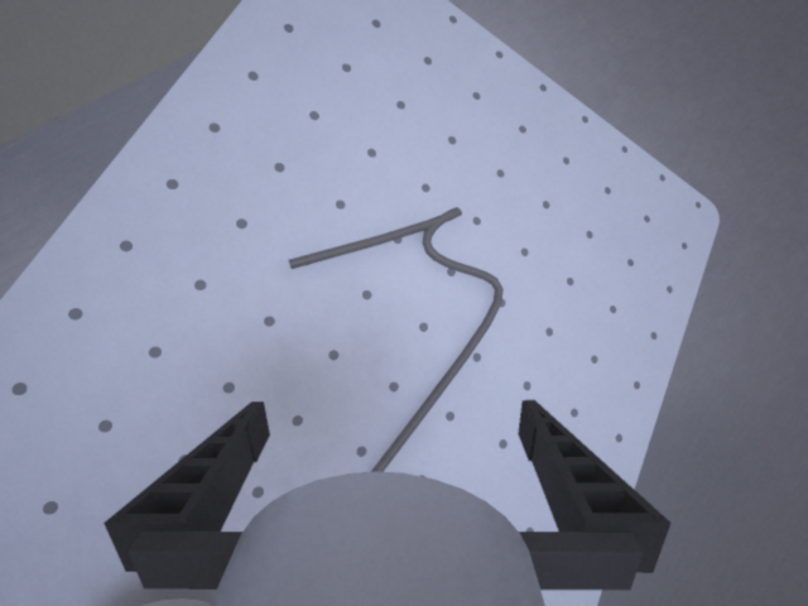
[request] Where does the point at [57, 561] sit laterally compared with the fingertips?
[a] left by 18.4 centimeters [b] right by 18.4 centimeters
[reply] a
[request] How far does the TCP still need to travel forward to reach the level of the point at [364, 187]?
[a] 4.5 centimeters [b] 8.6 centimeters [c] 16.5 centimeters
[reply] c
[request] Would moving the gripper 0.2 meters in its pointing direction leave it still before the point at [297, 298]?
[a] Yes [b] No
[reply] b
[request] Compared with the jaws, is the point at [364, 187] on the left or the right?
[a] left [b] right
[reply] a
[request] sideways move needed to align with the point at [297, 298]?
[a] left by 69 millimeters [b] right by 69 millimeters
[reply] a
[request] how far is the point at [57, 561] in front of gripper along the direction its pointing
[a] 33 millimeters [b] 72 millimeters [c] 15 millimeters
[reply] c
